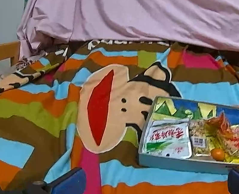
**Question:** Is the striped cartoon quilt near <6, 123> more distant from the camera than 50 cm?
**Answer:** no

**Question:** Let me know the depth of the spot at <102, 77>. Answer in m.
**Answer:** 0.645 m, roughly.

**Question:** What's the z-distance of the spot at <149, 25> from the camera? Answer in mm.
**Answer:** It's about 812 mm away.

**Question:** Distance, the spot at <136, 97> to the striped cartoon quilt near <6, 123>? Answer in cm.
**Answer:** Estimated: 35.6 cm.

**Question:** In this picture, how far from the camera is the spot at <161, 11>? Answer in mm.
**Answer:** Roughly 811 mm.

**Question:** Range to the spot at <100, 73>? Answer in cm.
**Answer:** I'd estimate 66.2 cm.

